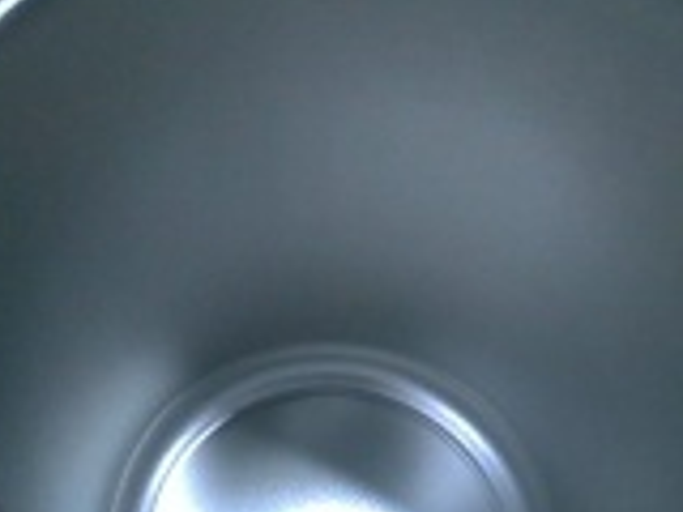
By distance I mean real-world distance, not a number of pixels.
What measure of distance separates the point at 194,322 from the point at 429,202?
1.31 inches

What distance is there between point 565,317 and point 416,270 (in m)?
0.02

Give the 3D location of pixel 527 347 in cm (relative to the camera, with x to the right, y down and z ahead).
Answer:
(2.3, 1.2, 11.8)

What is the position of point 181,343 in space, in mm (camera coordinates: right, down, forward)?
(-21, 11, 118)

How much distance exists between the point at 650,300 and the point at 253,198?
1.81 inches

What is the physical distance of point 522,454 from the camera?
0.12m

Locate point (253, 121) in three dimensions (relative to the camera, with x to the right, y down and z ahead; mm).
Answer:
(-10, -15, 102)

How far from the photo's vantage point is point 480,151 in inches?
4.19

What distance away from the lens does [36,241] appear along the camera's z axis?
90 millimetres

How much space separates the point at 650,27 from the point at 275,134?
4.0 cm

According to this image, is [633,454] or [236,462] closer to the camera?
[633,454]

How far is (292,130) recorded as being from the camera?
0.10 meters

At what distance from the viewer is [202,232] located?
109 millimetres

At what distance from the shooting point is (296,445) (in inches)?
5.07

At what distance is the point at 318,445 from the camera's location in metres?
0.13

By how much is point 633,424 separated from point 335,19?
0.178 feet

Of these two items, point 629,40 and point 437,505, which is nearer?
point 629,40

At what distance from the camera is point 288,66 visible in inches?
3.94

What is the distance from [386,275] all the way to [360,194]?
14 mm

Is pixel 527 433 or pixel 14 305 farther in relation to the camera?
pixel 527 433

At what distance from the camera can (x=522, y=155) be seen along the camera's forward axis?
0.343 feet
